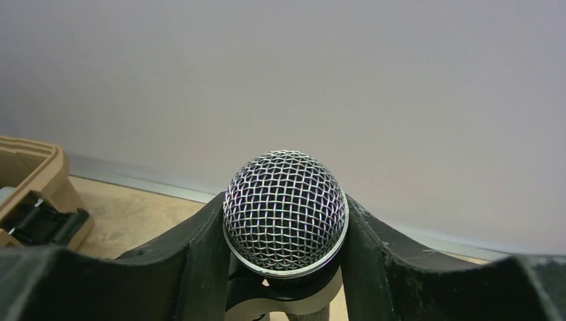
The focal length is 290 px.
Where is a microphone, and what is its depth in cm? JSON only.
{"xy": [286, 203], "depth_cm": 10.4}
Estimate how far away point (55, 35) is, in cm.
37.3
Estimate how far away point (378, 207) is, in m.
0.52
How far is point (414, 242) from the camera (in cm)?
8.5
